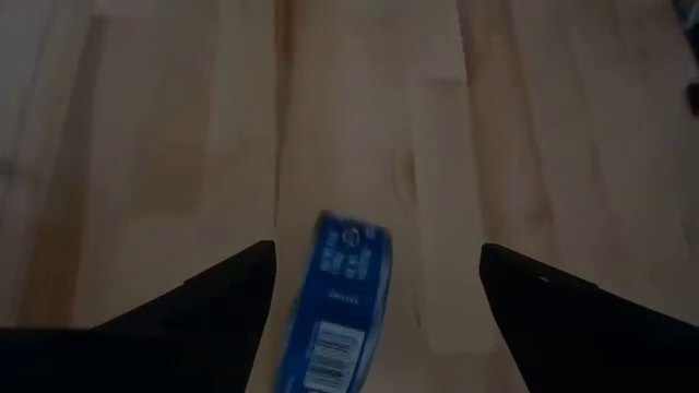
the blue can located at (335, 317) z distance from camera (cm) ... 13
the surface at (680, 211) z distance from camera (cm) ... 24
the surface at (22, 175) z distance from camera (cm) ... 22
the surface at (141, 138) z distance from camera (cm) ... 23
